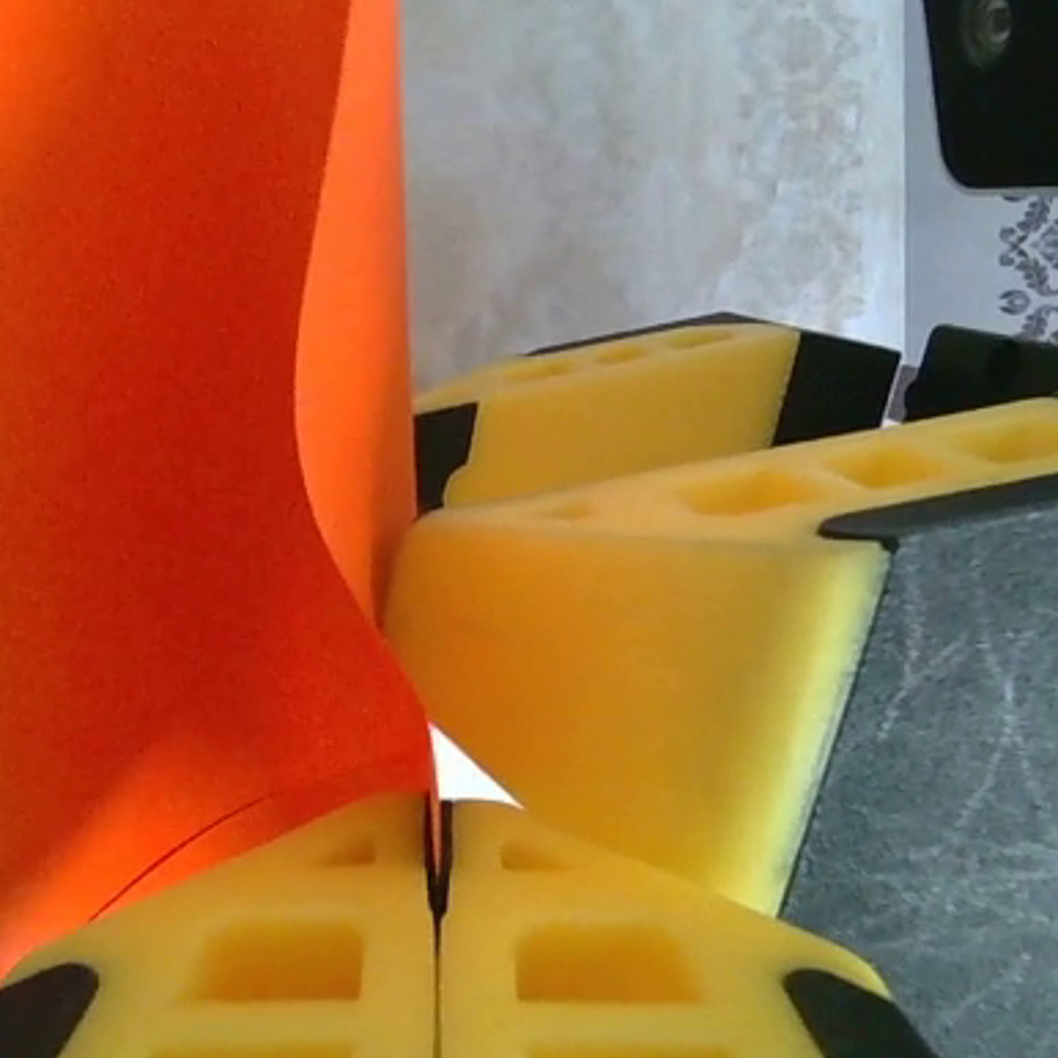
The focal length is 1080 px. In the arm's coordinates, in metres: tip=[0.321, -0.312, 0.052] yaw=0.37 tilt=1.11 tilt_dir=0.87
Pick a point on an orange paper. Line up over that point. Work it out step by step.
Orange paper: at (61, 42)
Going straight down, the gripper lands at: (440, 854)
Offset right in the picture ≈ -0.014 m
Offset up in the picture ≈ 0.071 m
Picture right, in the arm's axes = (cos(yaw), sin(yaw)) = (cos(0.37), sin(0.37)) = (0.932, 0.362)
Picture up, in the arm's axes = (-sin(yaw), cos(yaw)) = (-0.362, 0.932)
Move = offset right × picture right + offset up × picture up = -0.014 × (0.932, 0.362) + 0.071 × (-0.362, 0.932) = (-0.039, 0.061) m
Target = tip + move = (0.321, -0.312) + (-0.039, 0.061) = (0.282, -0.251) m
Distance to move = √((-0.039)² + 0.061²) = 0.072 m
Already lined up (within 0.02 m)? 0.072 ≥ 0.02, so no
